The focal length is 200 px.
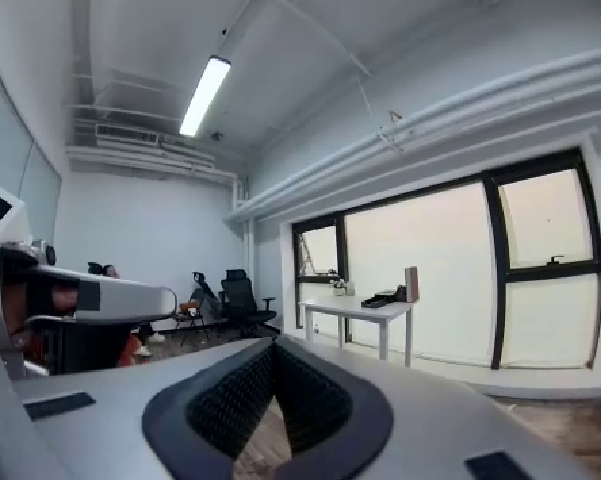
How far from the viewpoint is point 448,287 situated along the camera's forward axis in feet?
5.637

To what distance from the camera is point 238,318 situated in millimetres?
2441

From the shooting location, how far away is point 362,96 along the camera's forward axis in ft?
6.362

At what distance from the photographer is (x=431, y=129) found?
1.279 m

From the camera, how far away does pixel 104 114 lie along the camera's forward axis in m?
1.870

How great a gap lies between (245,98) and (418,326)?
3.365 meters

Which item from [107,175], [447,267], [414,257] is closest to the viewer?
[447,267]

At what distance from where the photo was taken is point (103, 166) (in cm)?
229.0

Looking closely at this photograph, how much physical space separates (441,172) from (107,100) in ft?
13.064

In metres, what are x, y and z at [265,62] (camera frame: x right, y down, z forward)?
(-0.331, -1.978, 1.835)

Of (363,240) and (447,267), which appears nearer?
(447,267)

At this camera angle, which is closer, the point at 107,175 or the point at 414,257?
the point at 414,257

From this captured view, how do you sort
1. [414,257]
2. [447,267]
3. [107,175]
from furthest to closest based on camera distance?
[107,175], [414,257], [447,267]

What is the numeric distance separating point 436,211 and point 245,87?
2.577m

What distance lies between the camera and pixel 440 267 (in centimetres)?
179.1

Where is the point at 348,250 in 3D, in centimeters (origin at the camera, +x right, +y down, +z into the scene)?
(61.4, 13.7, 260.2)

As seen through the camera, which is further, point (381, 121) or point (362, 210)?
point (362, 210)

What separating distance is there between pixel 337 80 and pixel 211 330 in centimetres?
404.2

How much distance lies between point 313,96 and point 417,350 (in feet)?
10.563

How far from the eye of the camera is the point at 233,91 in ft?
7.119

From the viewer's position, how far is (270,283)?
325.4 cm

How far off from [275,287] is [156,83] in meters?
3.306

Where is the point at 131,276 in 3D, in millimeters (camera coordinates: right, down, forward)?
(-2521, 563, 2464)
